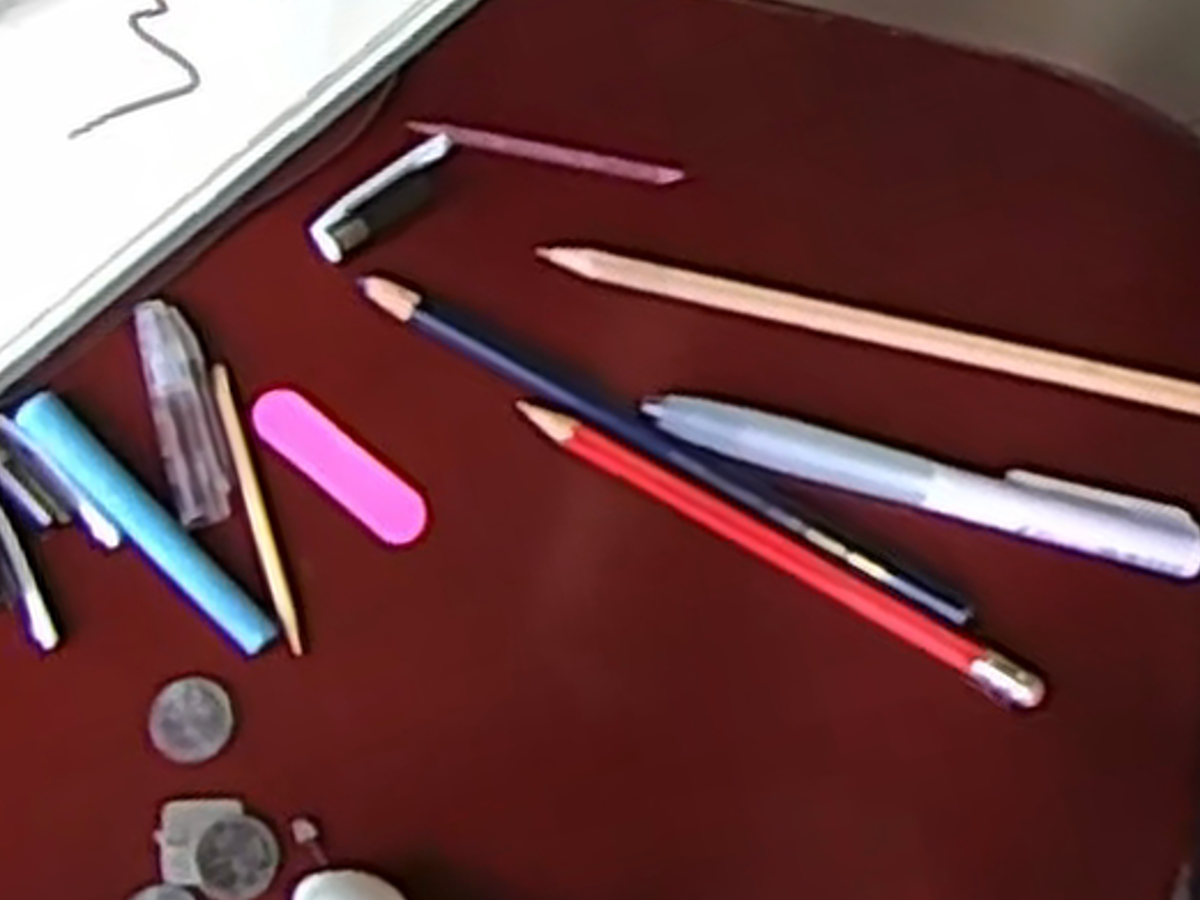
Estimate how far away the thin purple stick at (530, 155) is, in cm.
45.9
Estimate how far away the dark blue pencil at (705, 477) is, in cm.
43.2
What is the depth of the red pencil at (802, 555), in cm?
42.3
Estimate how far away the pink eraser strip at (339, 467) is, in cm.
43.3
